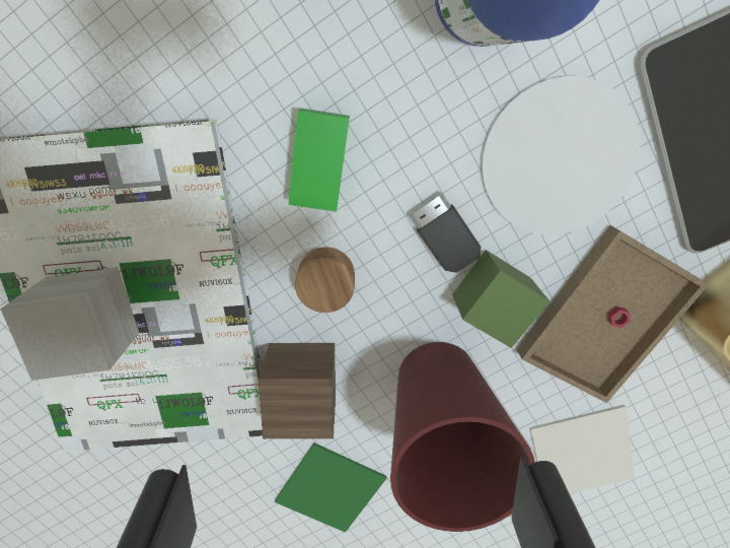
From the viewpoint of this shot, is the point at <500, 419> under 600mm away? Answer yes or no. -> yes
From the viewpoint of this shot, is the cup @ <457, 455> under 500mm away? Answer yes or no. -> yes
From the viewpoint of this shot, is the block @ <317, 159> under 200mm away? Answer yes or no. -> no
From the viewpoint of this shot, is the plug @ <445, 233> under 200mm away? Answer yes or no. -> no
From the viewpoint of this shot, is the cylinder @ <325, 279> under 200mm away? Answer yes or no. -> no
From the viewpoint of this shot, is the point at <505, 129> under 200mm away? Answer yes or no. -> no
